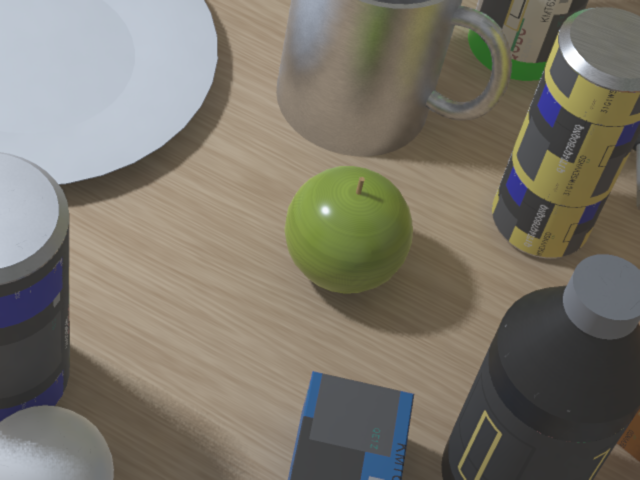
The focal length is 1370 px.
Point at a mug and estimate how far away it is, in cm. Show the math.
Location: (377, 70)
Opposite edges: (278, 78), (509, 78)
Apparent size = 509 - 278 = 231 px
Physical size ≈ 12.5 cm
Depth = focal length × physical size / apparent size = 1370 × 12.5 / 231 = 74.1 cm
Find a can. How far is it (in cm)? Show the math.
Location: (573, 135)
Opposite edges: (528, 113), (629, 152)
Apparent size = √((629 - 528)² + (152 - 113)²) = 108 px
Physical size ≈ 5.1 cm
Depth = focal length × physical size / apparent size = 1370 × 5.1 / 108 = 64.7 cm
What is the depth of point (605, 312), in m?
0.503
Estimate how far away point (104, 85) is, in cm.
73.4
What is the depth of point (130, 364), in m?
0.637
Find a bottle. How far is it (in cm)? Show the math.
Location: (554, 381)
Opposite edges: (488, 349), (634, 414)
Apparent size = √((634 - 488)² + (414 - 349)²) = 160 px
Physical size ≈ 6.3 cm
Depth = focal length × physical size / apparent size = 1370 × 6.3 / 160 = 53.9 cm
